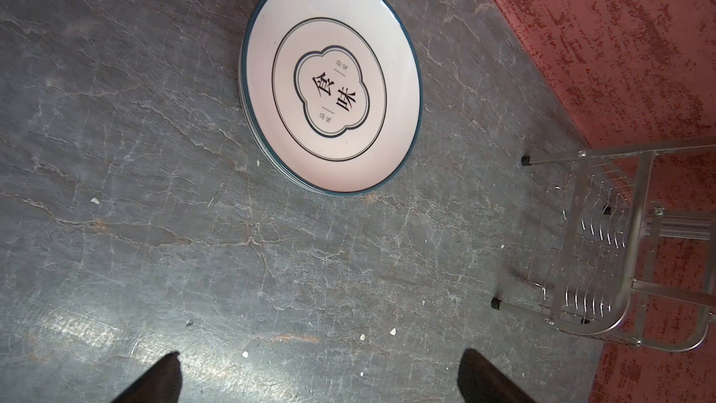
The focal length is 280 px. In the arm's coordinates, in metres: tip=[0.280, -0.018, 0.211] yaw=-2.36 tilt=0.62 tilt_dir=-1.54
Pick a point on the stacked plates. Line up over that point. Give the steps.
Stacked plates: pixel (330, 83)
Where the gripper would land: (230, 255)
Error right in the picture ≈ 0.101 m
Error up in the picture ≈ 0.166 m
Picture right, in the arm's axes = (cos(yaw), sin(yaw)) = (cos(-2.36), sin(-2.36)) = (-0.710, -0.704)
Picture up, in the arm's axes = (-sin(yaw), cos(yaw)) = (0.704, -0.710)
Move = error right × picture right + error up × picture up = 0.101 × (-0.710, -0.704) + 0.166 × (0.704, -0.710) = (0.045, -0.189) m
New position = tip + move = (0.280, -0.018) + (0.045, -0.189) = (0.325, -0.207) m
Distance to move = √(0.045² + (-0.189)²) = 0.194 m
Already lined up (within 0.02 m)? 0.194 ≥ 0.02, so no
